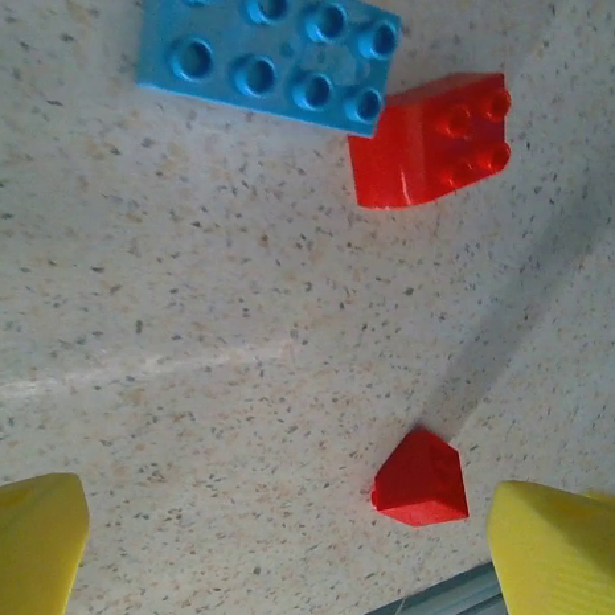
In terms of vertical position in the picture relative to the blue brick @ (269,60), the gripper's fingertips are further down.
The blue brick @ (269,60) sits 9.8 centimetres from the gripper's fingertips.
